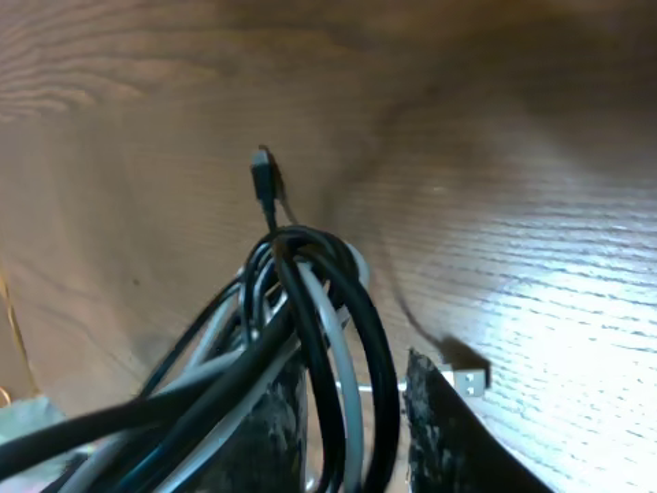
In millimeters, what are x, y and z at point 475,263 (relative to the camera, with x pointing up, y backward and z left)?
(-6, -163, -55)

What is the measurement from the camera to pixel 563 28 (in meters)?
0.125

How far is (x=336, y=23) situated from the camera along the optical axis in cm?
17.8

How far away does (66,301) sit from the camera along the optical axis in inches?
21.32

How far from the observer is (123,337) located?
438 mm

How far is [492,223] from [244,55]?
146 mm

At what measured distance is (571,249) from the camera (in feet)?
0.454

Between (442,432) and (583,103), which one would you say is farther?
(583,103)

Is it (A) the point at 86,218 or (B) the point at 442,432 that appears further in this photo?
(A) the point at 86,218

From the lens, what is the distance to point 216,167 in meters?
0.259

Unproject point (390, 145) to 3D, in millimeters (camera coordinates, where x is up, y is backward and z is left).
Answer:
(40, -175, -25)

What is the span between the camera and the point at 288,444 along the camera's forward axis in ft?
0.224

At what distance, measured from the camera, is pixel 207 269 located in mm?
296

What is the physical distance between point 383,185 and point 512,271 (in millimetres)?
61

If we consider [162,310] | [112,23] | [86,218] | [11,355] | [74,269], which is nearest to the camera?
[112,23]

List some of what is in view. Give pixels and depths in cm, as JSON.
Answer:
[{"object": "black plug", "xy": [264, 175], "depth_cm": 22.7}, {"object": "metal USB plug", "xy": [463, 377], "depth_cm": 17.8}]

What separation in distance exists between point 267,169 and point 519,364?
0.145 metres

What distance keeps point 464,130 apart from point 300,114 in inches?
3.20
